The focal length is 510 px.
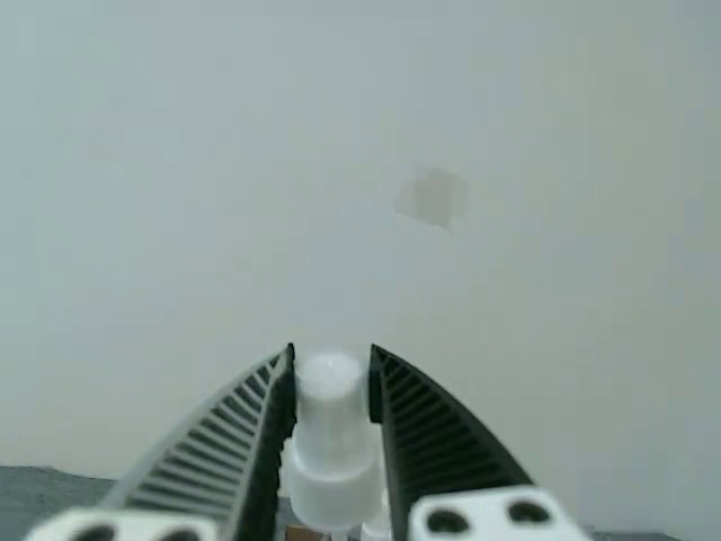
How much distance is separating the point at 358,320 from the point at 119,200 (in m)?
0.265

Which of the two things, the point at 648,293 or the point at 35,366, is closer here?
the point at 35,366

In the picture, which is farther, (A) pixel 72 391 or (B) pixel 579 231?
(B) pixel 579 231

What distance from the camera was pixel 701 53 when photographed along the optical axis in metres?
0.574

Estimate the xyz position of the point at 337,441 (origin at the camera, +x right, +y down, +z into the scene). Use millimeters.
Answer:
(-5, 42, 127)

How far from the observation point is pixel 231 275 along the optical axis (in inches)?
20.15

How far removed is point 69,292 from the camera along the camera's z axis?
0.475 meters

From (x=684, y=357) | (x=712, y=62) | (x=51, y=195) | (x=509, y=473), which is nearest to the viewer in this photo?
(x=509, y=473)

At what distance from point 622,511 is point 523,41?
636mm

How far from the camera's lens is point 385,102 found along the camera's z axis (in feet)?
1.680

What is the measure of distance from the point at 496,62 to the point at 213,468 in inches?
21.06

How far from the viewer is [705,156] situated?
60.6 cm

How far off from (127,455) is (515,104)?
53.8 centimetres

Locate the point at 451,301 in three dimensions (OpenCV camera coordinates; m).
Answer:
(0.106, 0.033, 0.581)

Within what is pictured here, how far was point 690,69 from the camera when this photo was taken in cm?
57.5

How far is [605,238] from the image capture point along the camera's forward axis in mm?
609

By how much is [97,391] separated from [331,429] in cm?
44.9

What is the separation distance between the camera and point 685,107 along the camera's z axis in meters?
0.586

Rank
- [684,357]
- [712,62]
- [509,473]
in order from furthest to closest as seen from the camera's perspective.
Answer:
[684,357], [712,62], [509,473]

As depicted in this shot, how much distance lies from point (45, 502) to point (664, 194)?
2.387 feet

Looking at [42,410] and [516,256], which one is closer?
[42,410]

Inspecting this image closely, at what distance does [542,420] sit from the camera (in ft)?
2.119

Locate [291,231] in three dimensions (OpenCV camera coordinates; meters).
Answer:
(-0.069, -0.042, 0.519)
